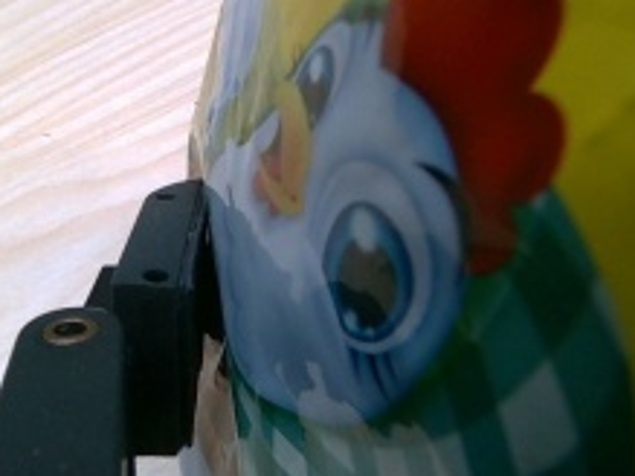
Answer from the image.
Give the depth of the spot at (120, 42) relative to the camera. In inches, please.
Maybe 9.4in.
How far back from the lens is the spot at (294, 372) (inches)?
2.7in or so.
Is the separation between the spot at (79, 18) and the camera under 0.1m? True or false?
false
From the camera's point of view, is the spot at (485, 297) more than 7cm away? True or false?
false
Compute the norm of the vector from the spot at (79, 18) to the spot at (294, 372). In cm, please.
I get 22.3cm.
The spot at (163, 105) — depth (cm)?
Looks like 21.9cm.
